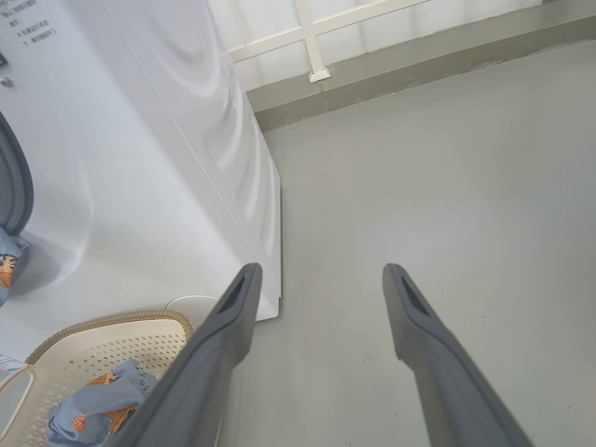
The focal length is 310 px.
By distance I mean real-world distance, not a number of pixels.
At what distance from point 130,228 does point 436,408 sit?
359 mm

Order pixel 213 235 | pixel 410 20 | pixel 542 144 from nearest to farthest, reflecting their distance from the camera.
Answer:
pixel 213 235
pixel 542 144
pixel 410 20

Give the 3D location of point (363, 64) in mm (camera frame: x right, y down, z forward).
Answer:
(222, -539, 1024)

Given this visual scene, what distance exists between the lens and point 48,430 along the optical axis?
1.294 ft

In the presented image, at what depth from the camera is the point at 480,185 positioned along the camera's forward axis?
580mm

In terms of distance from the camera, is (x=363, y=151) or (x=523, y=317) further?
(x=363, y=151)

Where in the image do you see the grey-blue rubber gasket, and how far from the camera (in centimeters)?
(8, 167), 30.8 centimeters

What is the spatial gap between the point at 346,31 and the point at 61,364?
1.17 meters

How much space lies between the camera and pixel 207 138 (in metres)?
0.39

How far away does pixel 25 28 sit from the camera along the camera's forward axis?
0.22m

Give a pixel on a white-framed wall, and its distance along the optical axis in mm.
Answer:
(312,37), 951 mm

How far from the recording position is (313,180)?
765 mm

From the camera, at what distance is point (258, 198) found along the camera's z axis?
21.50 inches

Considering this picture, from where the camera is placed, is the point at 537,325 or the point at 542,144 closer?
the point at 537,325

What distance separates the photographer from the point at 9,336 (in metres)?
0.49

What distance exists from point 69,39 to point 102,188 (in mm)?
136

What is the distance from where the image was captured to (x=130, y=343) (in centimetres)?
47.4

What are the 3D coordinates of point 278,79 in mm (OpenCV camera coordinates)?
(-67, -505, 1074)

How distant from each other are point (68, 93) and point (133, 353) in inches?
15.70
